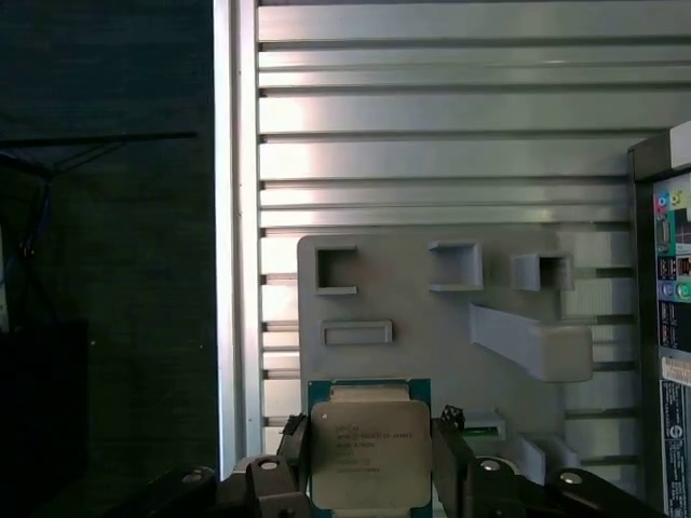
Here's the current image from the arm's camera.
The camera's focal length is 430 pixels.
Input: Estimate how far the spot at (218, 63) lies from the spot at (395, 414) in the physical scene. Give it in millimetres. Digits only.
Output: 332
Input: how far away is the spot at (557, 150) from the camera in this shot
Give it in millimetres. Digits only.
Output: 361
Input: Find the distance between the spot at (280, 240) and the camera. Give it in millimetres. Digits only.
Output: 362
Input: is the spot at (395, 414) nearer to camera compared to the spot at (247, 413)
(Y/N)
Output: Y
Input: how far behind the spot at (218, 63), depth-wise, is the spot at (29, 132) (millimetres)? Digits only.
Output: 856
